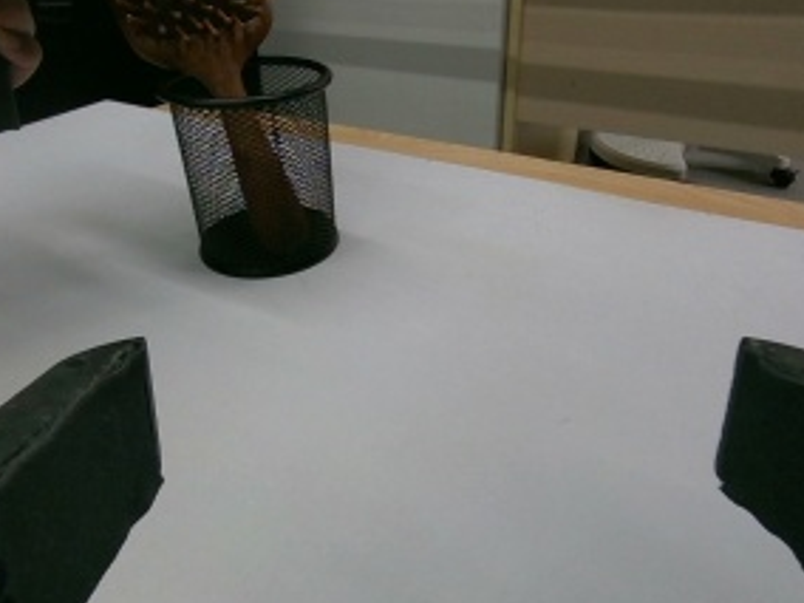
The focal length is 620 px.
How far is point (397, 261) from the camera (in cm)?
35.2
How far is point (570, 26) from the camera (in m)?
1.336
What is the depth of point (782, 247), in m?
0.348
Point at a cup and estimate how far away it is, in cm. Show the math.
Position in the image: (264, 165)
Opposite edges: (186, 171), (330, 163)
Span in the image = √((330 − 186)² + (171 − 163)²) = 144 px
True span ≈ 7.6 cm
Depth = focal length × true span ÷ span in the image = 620 × 7.6 ÷ 144 = 32.7 cm
